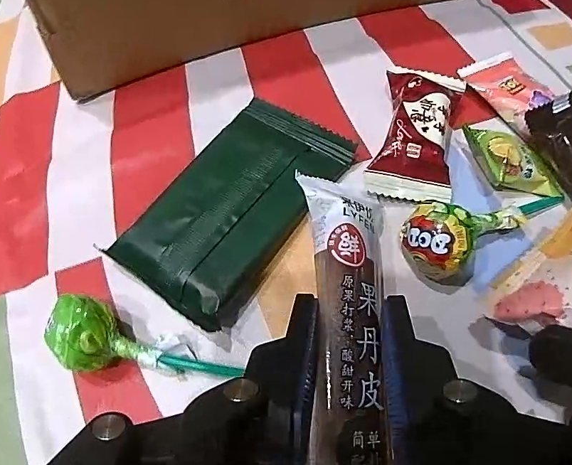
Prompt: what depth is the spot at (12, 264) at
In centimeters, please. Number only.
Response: 15.2

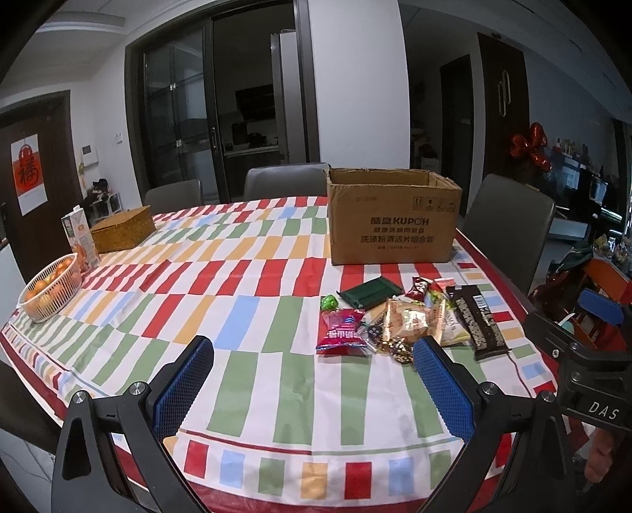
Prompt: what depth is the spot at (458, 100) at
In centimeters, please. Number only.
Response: 211.1

